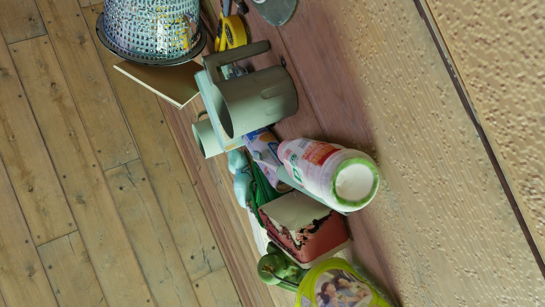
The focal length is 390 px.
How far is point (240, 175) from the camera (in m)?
0.924
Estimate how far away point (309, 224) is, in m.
0.575
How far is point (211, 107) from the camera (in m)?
0.784
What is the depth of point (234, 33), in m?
0.632
